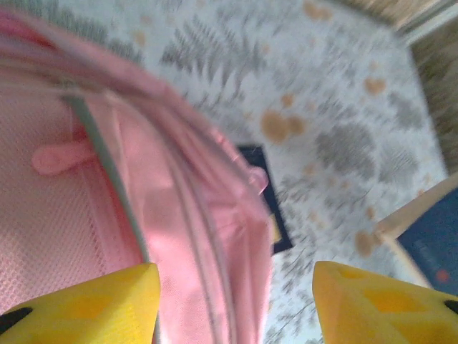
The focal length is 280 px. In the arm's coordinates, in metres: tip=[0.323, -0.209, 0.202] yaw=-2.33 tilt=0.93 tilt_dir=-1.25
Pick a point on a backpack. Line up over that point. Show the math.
Backpack: pixel (119, 178)
Where the gripper would land: (125, 272)
Offset right in the image ≈ -0.031 m
Offset up in the image ≈ 0.050 m
Image right, in the arm's axes = (cos(yaw), sin(yaw)) = (cos(-2.33), sin(-2.33)) = (-0.688, -0.725)
Image up, in the arm's axes = (-sin(yaw), cos(yaw)) = (0.725, -0.688)
Move = offset right × image right + offset up × image up = -0.031 × (-0.688, -0.725) + 0.050 × (0.725, -0.688) = (0.058, -0.012) m
Target = tip + move = (0.323, -0.209) + (0.058, -0.012) = (0.381, -0.221) m
Length of the move = √(0.058² + (-0.012)²) = 0.059 m
Lined up before the move (within 0.02 m)? 0.059 ≥ 0.02, so no
